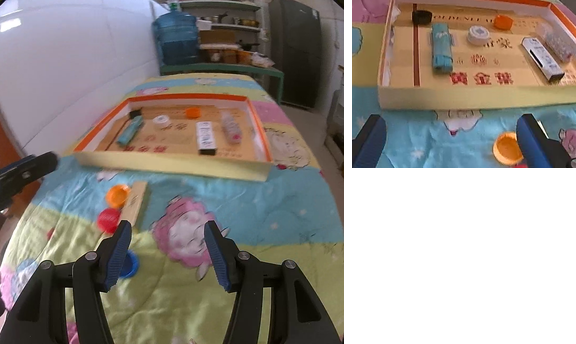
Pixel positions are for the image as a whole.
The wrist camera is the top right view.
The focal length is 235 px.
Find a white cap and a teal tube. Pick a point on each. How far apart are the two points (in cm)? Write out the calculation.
White cap: pixel (478, 34), depth ≈ 31.3 cm
Teal tube: pixel (441, 47), depth ≈ 28.1 cm
Offset in the image plane ≈ 5.1 cm
Depth offset = 31.3 - 28.1 = 3.2 cm
Distance = √(offset in the image plane² + depth offset²) = √(5.1² + 3.2²) = 6.0 cm
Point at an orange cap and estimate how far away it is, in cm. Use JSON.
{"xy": [503, 21], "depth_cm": 36.3}
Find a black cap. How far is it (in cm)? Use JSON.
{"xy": [421, 16], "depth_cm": 33.1}
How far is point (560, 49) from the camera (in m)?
0.325
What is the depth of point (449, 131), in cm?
20.7
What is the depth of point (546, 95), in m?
0.237
